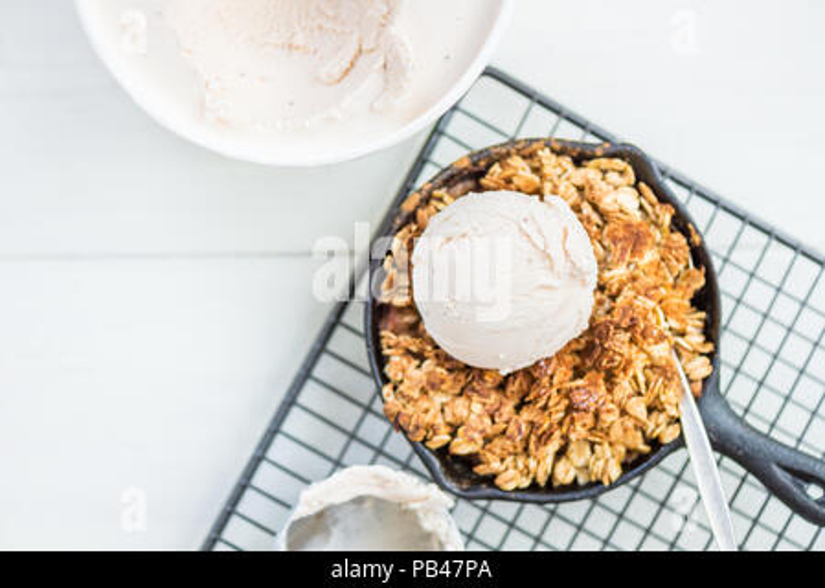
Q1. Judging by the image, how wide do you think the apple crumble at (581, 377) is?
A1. 4.4 inches.

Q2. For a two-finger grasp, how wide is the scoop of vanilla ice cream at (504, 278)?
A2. 2.4 inches.

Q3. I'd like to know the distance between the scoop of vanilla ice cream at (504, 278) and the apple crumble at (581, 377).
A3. 2.0 inches.

